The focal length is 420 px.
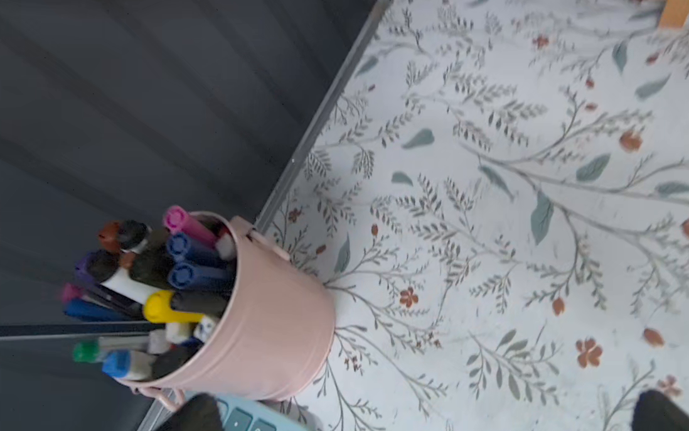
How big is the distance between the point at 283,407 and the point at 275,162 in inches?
9.62

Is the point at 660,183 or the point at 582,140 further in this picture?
the point at 582,140

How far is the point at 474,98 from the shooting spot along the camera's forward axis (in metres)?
0.36

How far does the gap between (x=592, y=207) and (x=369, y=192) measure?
18.4cm

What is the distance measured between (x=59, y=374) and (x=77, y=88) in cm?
20.4

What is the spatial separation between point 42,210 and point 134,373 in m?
0.15

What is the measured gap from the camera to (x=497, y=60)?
371 millimetres

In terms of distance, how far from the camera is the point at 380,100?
0.42m

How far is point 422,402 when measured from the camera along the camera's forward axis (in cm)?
29.0

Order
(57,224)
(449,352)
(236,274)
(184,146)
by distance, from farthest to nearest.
(184,146), (57,224), (449,352), (236,274)

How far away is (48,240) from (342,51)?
34.4 cm

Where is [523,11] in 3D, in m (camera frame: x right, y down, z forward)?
(0.176, -0.188, 0.378)

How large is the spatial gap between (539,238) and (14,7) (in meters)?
0.37

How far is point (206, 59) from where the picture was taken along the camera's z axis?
1.301 ft

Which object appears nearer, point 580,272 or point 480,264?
point 580,272

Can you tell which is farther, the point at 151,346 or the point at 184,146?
the point at 184,146

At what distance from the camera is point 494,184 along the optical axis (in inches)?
12.76

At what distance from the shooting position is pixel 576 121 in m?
0.31

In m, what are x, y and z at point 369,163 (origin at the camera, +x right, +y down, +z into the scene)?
(0.025, -0.046, 0.391)

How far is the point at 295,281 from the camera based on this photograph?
30.7cm

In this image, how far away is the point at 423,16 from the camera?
0.44 metres

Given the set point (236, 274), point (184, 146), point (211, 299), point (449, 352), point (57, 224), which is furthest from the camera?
point (184, 146)

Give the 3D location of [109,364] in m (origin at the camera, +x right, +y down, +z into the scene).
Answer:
(-0.116, 0.069, 0.249)
